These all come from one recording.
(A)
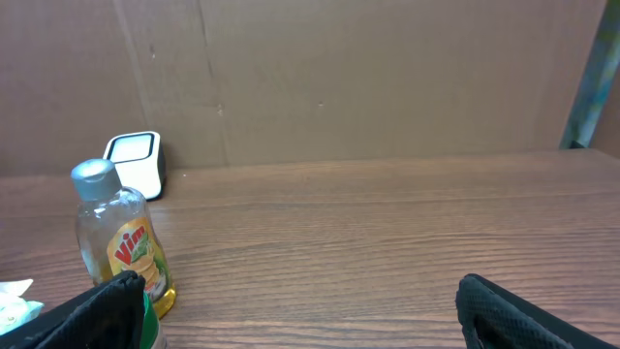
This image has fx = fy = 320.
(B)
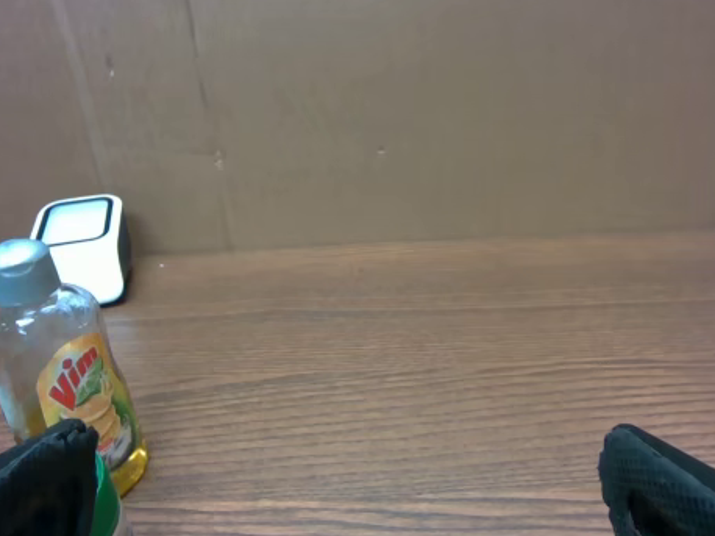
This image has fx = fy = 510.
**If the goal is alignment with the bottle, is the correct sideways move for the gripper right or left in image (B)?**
Left.

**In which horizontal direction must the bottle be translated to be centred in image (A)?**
Right.

